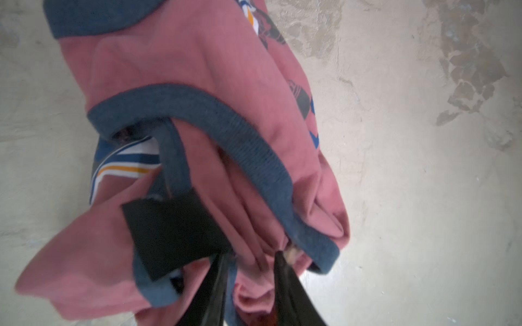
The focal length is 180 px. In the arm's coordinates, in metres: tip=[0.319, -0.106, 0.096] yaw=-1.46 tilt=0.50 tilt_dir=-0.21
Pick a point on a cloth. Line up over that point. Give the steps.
Cloth: at (189, 75)
Spot straight below the gripper: (250, 263)
Offset right in the image ≈ -0.029 m
Offset up in the image ≈ 0.086 m
Image right, in the arm's axes = (cos(yaw), sin(yaw)) = (cos(-1.46), sin(-1.46)) = (0.111, -0.994)
Image up, in the arm's axes = (-sin(yaw), cos(yaw)) = (0.994, 0.111)
Move = offset right * image right + offset up * image up = -0.029 * (0.111, -0.994) + 0.086 * (0.994, 0.111) = (0.082, 0.038) m
Target = tip + move = (0.319, -0.106) + (0.082, 0.038) = (0.401, -0.068) m
Distance to move = sqrt(0.082^2 + 0.038^2) = 0.090 m
Lined up to begin with (within 0.02 m)? 0.090 >= 0.02, so no
